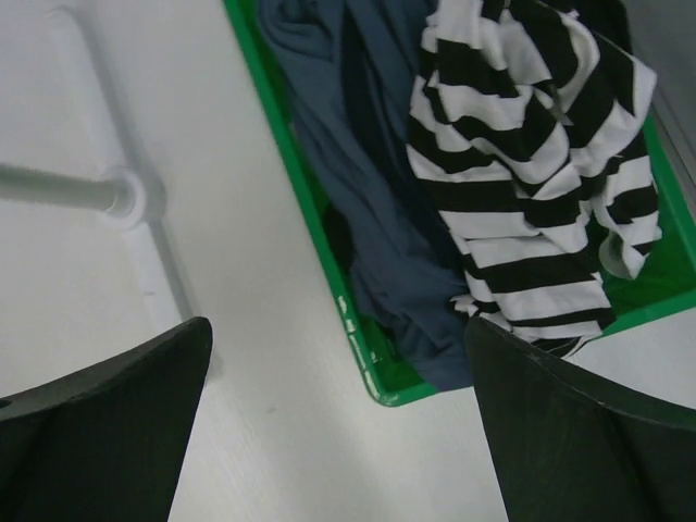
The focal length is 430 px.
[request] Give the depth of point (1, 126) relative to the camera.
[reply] Approx. 42.0 centimeters.
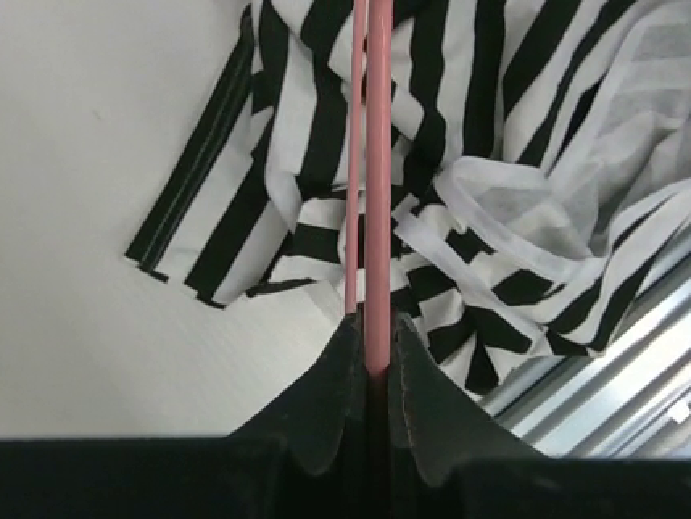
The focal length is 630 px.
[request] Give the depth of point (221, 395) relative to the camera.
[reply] Approx. 37.9 centimeters.
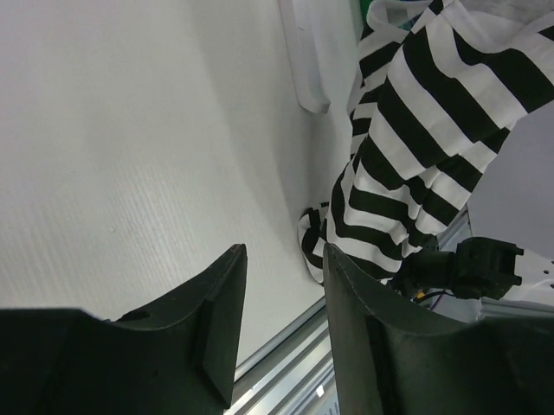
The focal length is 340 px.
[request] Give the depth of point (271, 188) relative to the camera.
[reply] Approx. 36.9 centimeters.
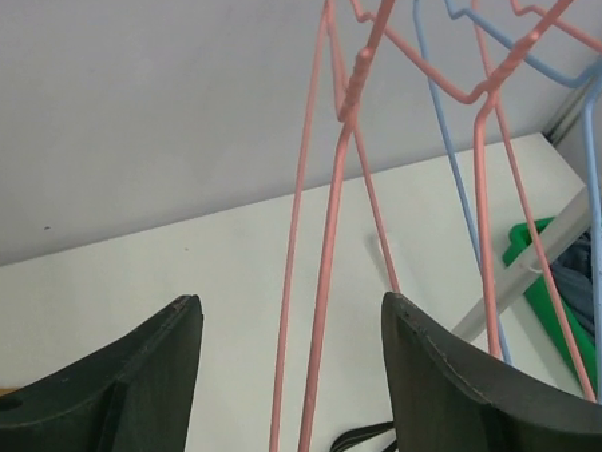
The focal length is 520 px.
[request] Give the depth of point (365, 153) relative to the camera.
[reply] Approx. 77.4 centimeters.
